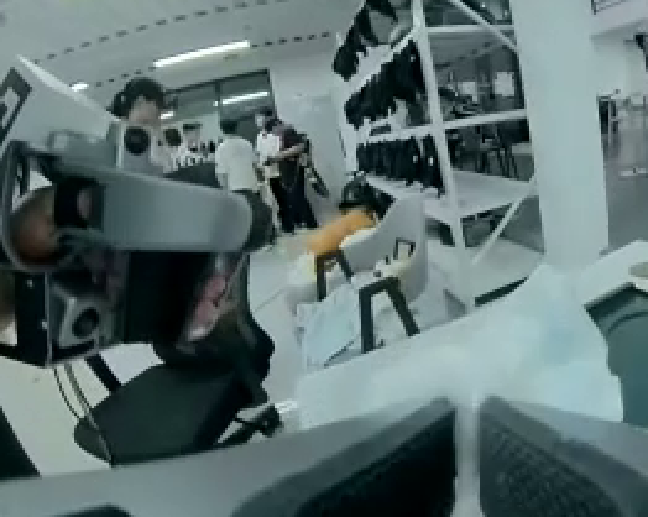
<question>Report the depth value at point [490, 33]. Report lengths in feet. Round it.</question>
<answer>About 4 ft.</answer>
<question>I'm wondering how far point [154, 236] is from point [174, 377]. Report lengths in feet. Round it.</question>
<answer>About 4 ft.</answer>
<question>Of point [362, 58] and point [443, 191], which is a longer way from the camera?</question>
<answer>Point [362, 58].</answer>
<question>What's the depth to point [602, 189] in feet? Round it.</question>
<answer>About 4 ft.</answer>
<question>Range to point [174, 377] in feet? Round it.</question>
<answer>About 4 ft.</answer>
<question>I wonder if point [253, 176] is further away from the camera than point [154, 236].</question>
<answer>Yep.</answer>
